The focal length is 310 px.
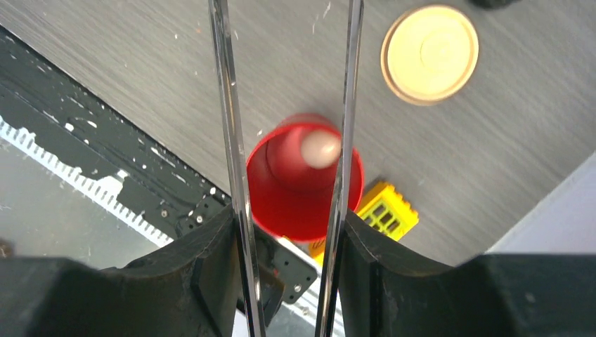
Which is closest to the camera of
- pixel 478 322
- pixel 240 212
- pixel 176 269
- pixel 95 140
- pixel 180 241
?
pixel 478 322

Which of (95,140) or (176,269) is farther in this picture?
(95,140)

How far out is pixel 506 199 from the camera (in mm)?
409

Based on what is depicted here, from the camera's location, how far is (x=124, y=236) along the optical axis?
17.68 inches

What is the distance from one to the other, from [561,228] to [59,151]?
679 millimetres

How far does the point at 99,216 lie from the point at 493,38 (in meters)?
0.579

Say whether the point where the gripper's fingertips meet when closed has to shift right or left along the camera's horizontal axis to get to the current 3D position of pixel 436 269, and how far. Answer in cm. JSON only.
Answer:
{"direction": "right", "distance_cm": 3.5}

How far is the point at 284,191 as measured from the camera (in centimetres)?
36.7

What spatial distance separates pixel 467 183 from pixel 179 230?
405 mm

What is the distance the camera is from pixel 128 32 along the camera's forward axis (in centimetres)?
38.2

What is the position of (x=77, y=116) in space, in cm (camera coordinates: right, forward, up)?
(-29.6, 41.1, 7.6)

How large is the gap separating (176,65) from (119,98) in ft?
0.303

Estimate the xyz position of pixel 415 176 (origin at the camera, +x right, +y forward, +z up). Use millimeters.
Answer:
(162, 408, -6)

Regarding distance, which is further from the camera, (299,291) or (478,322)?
(299,291)

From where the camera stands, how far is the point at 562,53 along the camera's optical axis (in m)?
0.362

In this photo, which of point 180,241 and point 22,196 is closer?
point 180,241

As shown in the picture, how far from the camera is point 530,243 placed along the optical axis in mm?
407

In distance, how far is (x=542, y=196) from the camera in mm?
406

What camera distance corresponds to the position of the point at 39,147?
42.2 cm

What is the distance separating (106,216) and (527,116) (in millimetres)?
590

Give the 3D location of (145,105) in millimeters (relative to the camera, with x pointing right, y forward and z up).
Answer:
(-198, 403, 89)

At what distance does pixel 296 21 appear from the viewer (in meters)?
0.369

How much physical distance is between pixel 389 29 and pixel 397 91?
0.243 feet

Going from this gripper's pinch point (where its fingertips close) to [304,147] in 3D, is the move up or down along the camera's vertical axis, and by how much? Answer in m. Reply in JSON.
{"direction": "up", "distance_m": 0.046}

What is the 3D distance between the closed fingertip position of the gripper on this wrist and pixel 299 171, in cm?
23.3

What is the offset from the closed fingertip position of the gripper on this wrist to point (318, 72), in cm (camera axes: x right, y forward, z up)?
(3.3, 23.3, 14.3)

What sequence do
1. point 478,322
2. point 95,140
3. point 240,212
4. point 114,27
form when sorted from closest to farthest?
point 478,322
point 240,212
point 114,27
point 95,140
